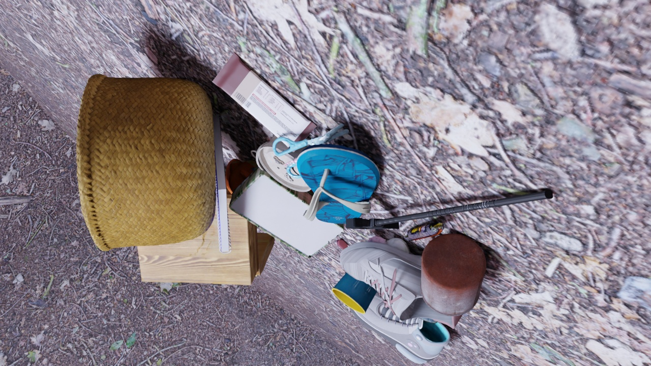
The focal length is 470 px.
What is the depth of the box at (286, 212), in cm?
88.5
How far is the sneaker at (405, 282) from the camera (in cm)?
78.6
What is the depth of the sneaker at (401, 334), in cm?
109.7
